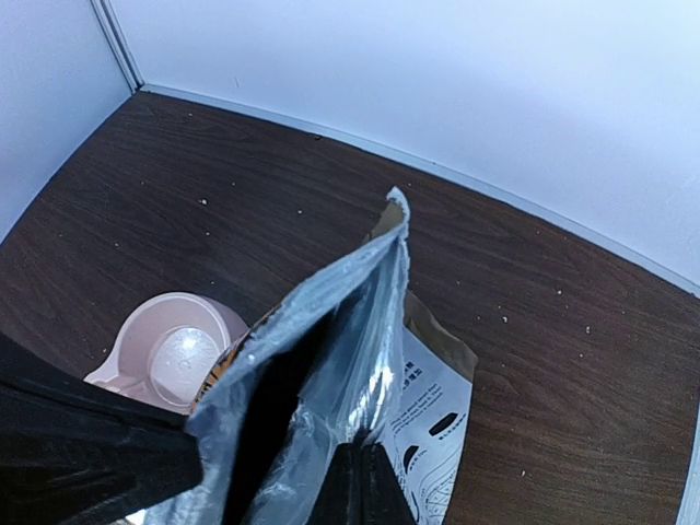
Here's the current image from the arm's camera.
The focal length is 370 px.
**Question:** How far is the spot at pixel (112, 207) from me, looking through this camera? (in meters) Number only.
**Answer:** 0.476

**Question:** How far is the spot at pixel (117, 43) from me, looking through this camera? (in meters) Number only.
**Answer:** 0.557

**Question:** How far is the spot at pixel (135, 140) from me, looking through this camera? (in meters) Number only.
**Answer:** 0.547

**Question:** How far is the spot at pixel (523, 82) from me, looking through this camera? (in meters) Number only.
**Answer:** 0.356

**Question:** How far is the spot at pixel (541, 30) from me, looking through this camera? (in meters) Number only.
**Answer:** 0.297

